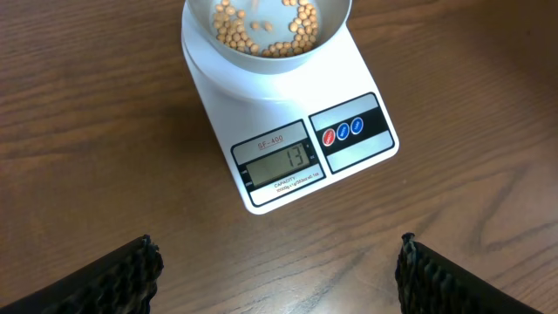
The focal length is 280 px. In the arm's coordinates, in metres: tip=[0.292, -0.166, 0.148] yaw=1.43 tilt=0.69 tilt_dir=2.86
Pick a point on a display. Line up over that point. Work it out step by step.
Display: at (285, 160)
Going straight down, the gripper lands at: (257, 236)
Offset right in the picture: about 0.020 m
Offset up in the picture: about 0.063 m
Picture right, in the arm's axes = (cos(yaw), sin(yaw)) = (cos(1.43), sin(1.43)) = (0.140, 0.990)
Picture up, in the arm's axes = (-sin(yaw), cos(yaw)) = (-0.990, 0.140)
Move = offset right * picture right + offset up * picture up = 0.020 * (0.140, 0.990) + 0.063 * (-0.990, 0.140) = (-0.060, 0.029) m
Target = tip + move = (0.292, -0.166) + (-0.060, 0.029) = (0.232, -0.137) m
Distance to move = sqrt((-0.060)^2 + 0.029^2) = 0.067 m
Lined up before the move (within 0.02 m)? 0.067 >= 0.02, so no
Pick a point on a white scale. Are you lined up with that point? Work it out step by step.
White scale: at (301, 122)
Going straight down, the gripper lands at: (257, 236)
Offset right in the picture: about 0.034 m
Offset up in the picture: about 0.098 m
Picture right, in the arm's axes = (cos(yaw), sin(yaw)) = (cos(1.43), sin(1.43)) = (0.140, 0.990)
Picture up, in the arm's axes = (-sin(yaw), cos(yaw)) = (-0.990, 0.140)
Move = offset right * picture right + offset up * picture up = 0.034 * (0.140, 0.990) + 0.098 * (-0.990, 0.140) = (-0.092, 0.047) m
Target = tip + move = (0.292, -0.166) + (-0.092, 0.047) = (0.200, -0.119) m
Distance to move = sqrt((-0.092)^2 + 0.047^2) = 0.103 m
Lined up (within 0.02 m)? 0.103 >= 0.02, so no
